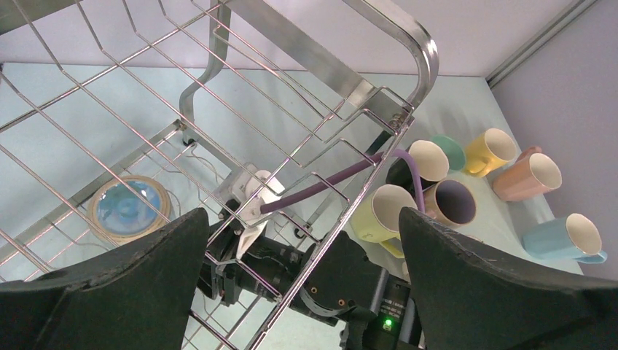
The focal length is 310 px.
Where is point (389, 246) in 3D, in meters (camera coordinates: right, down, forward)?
(0.138, 0.124, 0.550)

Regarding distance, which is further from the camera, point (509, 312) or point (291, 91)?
point (291, 91)

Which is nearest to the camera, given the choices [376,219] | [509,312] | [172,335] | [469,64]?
[509,312]

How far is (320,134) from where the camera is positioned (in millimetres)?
659

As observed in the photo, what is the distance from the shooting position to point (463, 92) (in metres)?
0.85

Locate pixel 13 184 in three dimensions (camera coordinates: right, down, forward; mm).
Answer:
(-443, 13, 463)

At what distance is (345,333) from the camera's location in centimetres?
29.1

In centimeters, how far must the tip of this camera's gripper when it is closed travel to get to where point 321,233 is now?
42.7

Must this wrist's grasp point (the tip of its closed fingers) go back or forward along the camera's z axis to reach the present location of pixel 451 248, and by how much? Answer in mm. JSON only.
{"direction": "back", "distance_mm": 55}

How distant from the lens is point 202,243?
0.418ft

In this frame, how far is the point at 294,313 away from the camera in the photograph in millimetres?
501

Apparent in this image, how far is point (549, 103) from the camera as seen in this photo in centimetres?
78.3

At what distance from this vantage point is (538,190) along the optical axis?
0.65m

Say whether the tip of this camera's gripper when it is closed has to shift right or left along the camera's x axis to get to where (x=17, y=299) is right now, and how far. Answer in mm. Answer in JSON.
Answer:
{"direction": "left", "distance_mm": 44}

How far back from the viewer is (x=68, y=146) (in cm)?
50.9

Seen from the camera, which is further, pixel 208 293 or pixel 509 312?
pixel 208 293

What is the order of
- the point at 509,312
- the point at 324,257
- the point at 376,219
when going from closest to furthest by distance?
the point at 509,312 < the point at 324,257 < the point at 376,219

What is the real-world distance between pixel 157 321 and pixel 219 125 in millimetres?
547

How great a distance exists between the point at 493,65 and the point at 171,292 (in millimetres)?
1002

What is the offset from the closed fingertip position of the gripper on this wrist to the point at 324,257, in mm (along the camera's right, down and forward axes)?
(12, 45, 95)

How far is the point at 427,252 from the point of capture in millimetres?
114

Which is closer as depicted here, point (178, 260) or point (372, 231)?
point (178, 260)

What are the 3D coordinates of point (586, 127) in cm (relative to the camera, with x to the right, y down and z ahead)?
(63.6, -11.3, 71.6)

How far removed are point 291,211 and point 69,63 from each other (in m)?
0.49

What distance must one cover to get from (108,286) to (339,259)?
195 mm

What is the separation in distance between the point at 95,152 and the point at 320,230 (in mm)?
405

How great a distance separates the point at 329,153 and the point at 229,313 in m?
0.35
